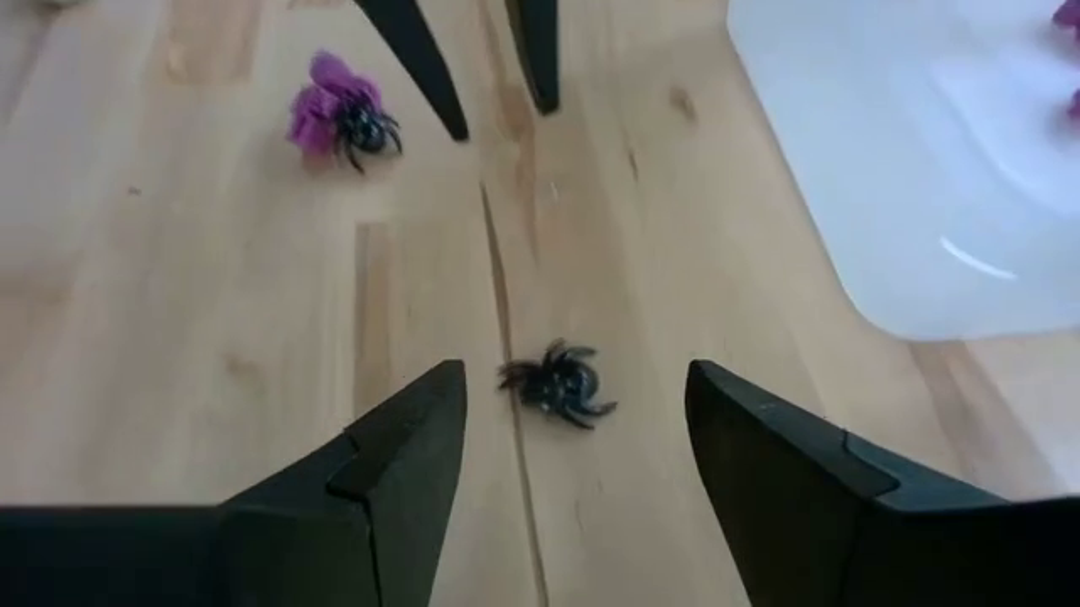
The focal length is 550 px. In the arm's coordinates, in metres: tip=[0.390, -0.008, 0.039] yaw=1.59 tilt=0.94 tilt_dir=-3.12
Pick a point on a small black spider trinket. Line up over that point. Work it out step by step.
Small black spider trinket: at (557, 385)
Going straight down, the gripper lands at: (575, 462)
Offset right in the image ≈ -0.005 m
Offset up in the image ≈ 0.021 m
Image right, in the arm's axes = (cos(yaw), sin(yaw)) = (cos(1.59), sin(1.59)) = (-0.019, 1.000)
Image up, in the arm's axes = (-sin(yaw), cos(yaw)) = (-1.000, -0.019)
Move = offset right · image right + offset up · image up = -0.005 · (-0.019, 1.000) + 0.021 · (-1.000, -0.019) = (-0.021, -0.005) m
Target = tip + move = (0.390, -0.008) + (-0.021, -0.005) = (0.369, -0.013) m
Distance to move = √((-0.021)² + (-0.005)²) = 0.022 m
Lined up before moving (within 0.02 m)? 0.022 ≥ 0.02, so no
